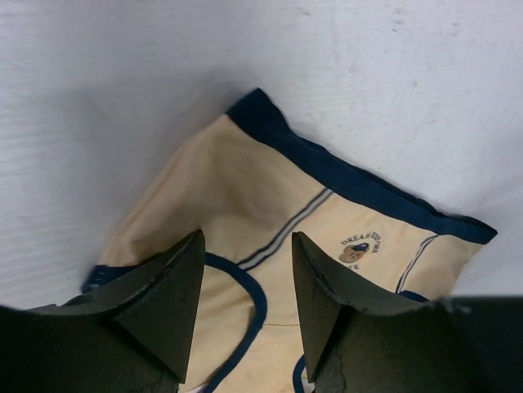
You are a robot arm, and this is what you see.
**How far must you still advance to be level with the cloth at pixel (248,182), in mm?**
16

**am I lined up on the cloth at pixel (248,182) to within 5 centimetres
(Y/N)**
Y

